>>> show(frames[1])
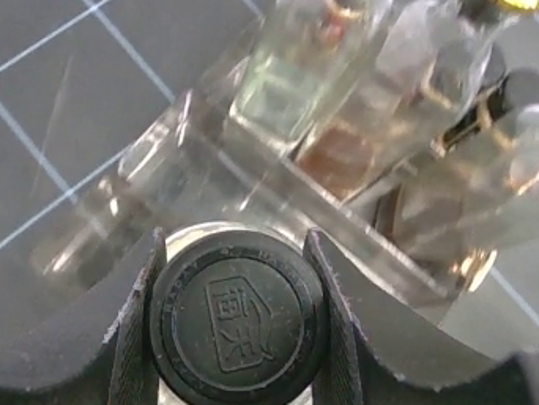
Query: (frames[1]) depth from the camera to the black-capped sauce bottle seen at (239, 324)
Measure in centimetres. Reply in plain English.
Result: Roughly 10.9 cm from the viewpoint.
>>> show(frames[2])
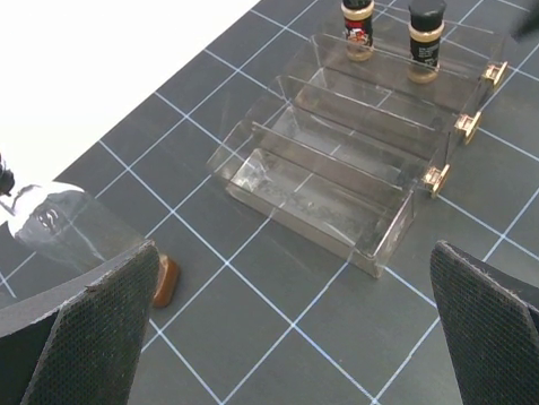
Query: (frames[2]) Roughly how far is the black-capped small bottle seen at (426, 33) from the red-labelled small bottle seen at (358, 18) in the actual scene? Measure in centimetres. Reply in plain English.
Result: About 9.1 cm apart.
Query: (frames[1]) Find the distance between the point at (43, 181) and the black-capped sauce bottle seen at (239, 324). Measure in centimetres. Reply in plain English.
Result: About 36.4 cm apart.
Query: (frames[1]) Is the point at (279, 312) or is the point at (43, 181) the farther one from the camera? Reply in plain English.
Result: The point at (43, 181) is further.
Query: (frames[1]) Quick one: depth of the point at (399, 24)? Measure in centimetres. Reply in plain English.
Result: I'd estimate 29.6 cm.
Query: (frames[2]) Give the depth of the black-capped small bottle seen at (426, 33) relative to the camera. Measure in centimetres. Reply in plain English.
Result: 50.8 cm, roughly.
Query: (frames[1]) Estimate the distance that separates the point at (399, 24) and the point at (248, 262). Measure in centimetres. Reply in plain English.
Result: Approximately 21.8 cm.
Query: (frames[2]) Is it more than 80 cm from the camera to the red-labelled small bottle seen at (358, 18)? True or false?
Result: false
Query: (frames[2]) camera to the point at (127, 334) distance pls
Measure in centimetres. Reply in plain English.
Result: About 12.6 cm.
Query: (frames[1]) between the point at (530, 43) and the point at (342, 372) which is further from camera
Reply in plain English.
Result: Farther: the point at (530, 43)
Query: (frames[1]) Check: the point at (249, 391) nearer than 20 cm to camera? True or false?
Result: true
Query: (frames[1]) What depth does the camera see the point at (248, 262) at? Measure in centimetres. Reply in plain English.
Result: Around 11.1 cm.
